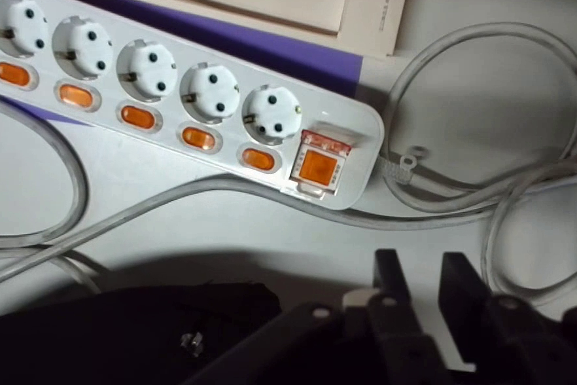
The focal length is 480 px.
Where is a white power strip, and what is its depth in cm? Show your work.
Position in the image: (34, 46)
Endpoints: (127, 134), (162, 32)
Apparent span = sqrt((162 - 127)**2 + (134 - 32)**2) = 108 px
Physical span ~ 7.0 cm
Depth = focal length * physical span / apparent span = 480 * 7.0 / 108 = 31.1 cm
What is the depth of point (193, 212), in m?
0.37
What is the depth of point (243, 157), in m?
0.32
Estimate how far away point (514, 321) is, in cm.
11.9
